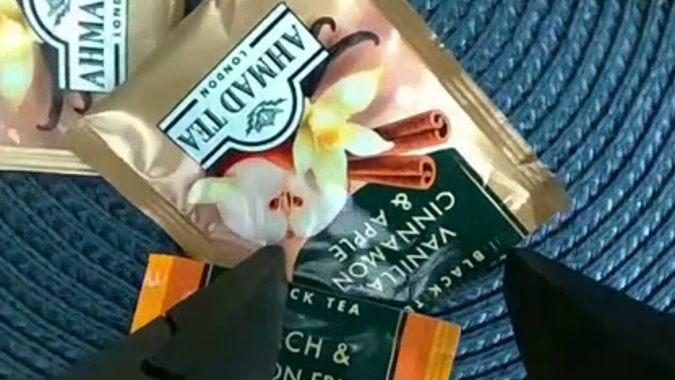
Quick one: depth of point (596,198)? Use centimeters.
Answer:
11.7 cm
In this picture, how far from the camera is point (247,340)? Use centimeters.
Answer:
8.0 cm
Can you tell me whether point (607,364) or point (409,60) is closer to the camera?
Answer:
Point (607,364)
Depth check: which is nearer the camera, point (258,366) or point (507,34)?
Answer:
Point (258,366)
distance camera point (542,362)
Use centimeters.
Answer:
9.0 cm
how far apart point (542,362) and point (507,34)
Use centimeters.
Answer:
6.8 cm
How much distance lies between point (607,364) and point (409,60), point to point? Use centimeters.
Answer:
5.9 cm
